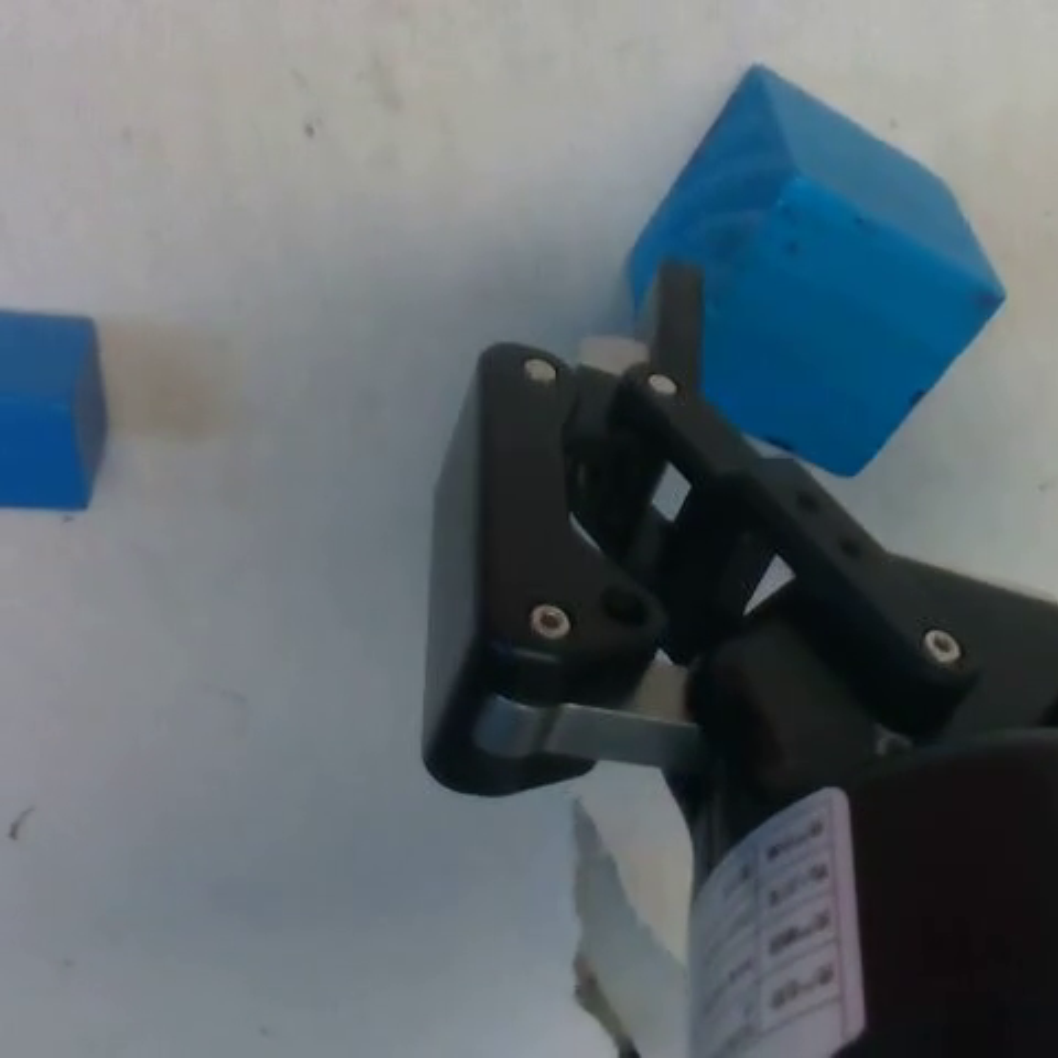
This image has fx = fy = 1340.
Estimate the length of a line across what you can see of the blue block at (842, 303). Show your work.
Physical span ≈ 6.6 cm
Edge pixels: (671, 192), (942, 369)
Apparent span = sqrt((942 - 671)^2 + (369 - 192)^2) = 324 px
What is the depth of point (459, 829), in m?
0.402
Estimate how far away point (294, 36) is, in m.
0.247
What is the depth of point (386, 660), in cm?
35.2
